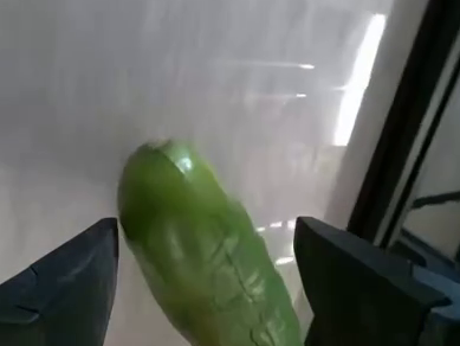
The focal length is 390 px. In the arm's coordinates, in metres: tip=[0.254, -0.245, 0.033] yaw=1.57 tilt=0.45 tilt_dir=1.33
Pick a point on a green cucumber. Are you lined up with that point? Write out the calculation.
Green cucumber: pixel (208, 273)
Going straight down, the gripper lands at: (209, 228)
Error right in the image ≈ -0.002 m
Error up in the image ≈ -0.013 m
Image right, in the arm's axes = (cos(yaw), sin(yaw)) = (cos(1.57), sin(1.57)) = (0.001, 1.000)
Image up, in the arm's axes = (-sin(yaw), cos(yaw)) = (-1.000, 0.001)
Move = error right × image right + error up × image up = -0.002 × (0.001, 1.000) + (-0.013) × (-1.000, 0.001) = (0.013, -0.002) m
Target = tip + move = (0.254, -0.245) + (0.013, -0.002) = (0.267, -0.247) m
Length of the move = √(0.013² + (-0.002)²) = 0.013 m
Lined up (within 0.02 m)? 0.013 < 0.02, so yes
